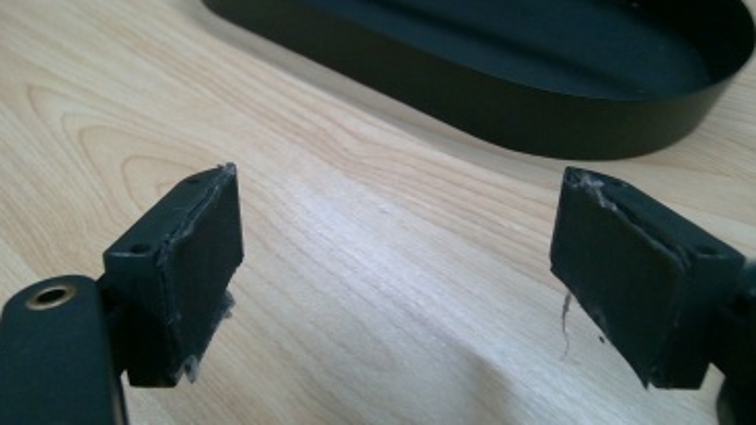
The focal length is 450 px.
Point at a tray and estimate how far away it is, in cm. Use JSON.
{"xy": [543, 126], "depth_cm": 16.2}
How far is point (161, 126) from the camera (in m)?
0.18
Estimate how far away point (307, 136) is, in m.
0.18
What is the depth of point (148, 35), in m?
0.23
